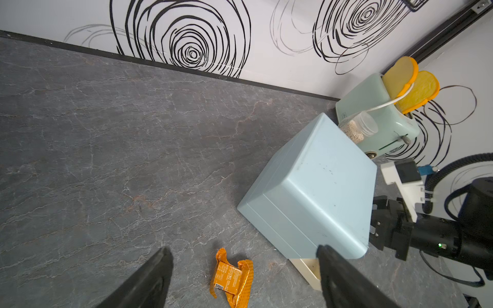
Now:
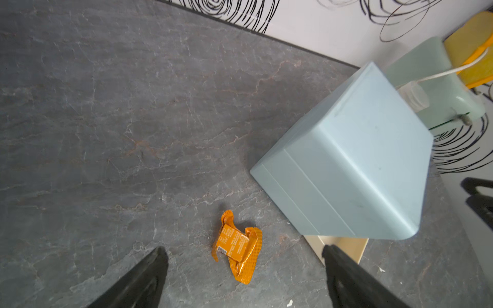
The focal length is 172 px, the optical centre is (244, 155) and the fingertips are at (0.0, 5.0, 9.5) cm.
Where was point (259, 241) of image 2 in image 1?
[251, 271]
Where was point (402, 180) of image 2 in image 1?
[353, 210]
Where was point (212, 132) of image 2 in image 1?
[201, 176]
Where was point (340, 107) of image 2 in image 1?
[301, 161]
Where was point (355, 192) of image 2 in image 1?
[320, 225]
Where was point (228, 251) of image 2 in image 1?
[225, 286]
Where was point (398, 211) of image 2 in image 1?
[352, 236]
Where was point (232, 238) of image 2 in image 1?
[227, 273]
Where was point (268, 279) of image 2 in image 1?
[262, 305]
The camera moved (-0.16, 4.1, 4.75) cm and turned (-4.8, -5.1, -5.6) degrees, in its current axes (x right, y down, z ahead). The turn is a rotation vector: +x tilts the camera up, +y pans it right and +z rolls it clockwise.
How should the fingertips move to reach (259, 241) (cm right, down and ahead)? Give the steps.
In image 1: (251, 271)
Lens distortion: small, but non-square pixels can throw off triangulation
Depth by eye ≈ 25.2 cm
Right of the camera ≈ 2.1 cm
Down from the camera ≈ 11.8 cm
From the fingertips = (right, down, depth) - fingertips = (2.1, 11.8, 25.2) - (0.0, 5.0, 9.5) = (2.1, 6.8, 15.7) cm
If I closed now, would that point be between the fingertips? no
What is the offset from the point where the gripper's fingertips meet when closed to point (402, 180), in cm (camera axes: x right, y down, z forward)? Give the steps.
In image 1: (353, 210)
Lens distortion: small
With the camera's turn undone = (353, 210) rotated by (4.8, 5.1, 5.6) degrees = (367, 209)
Shift in x = 367 - 402 = -35 px
Pixels from centre = 367 - 244 = 123 px
Depth = (focal length × move right - pixels from centre × move ahead) / shift = (172 × (-0.16) - 123 × 4.75) / (-35) = (-27.52 - 584.25) / (-35) = -611.77 / (-35) = 17.5 cm
Right of the camera ≈ 16.0 cm
Down from the camera ≈ 2.4 cm
From the fingertips = (right, down, depth) - fingertips = (16.0, 2.4, 17.5) - (0.0, 5.0, 9.5) = (16.0, -2.6, 8.0) cm
If I closed now, would that point be between the fingertips? no
